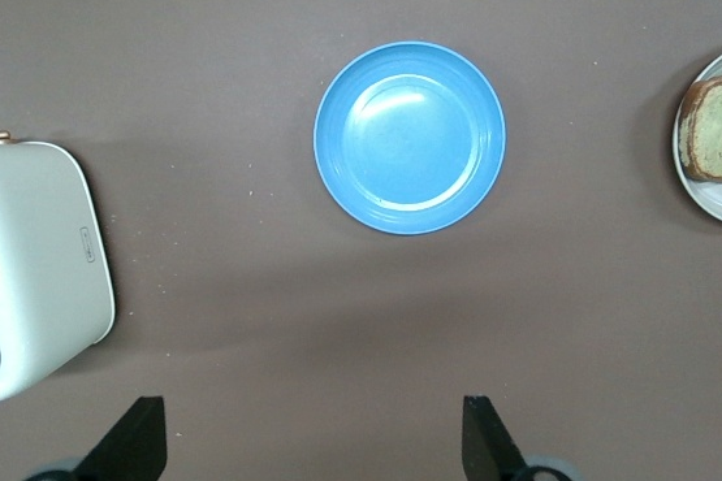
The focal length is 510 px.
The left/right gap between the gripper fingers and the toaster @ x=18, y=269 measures 265 mm left.
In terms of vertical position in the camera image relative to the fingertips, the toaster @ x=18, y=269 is further up.
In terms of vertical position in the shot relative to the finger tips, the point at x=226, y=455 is further down.
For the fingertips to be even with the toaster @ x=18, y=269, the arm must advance 254 mm.
